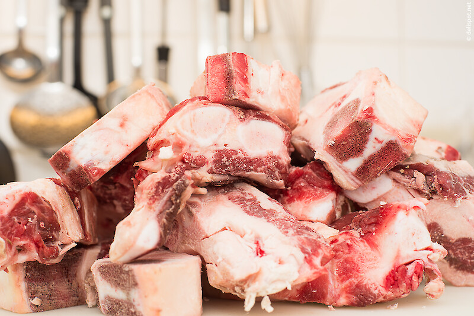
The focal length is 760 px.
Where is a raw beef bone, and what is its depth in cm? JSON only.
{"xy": [375, 259], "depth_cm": 53.9}
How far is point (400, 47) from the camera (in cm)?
118.9
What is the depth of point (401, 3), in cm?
118.3
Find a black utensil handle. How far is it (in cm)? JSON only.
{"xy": [77, 50], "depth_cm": 109.0}
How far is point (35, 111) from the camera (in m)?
1.045
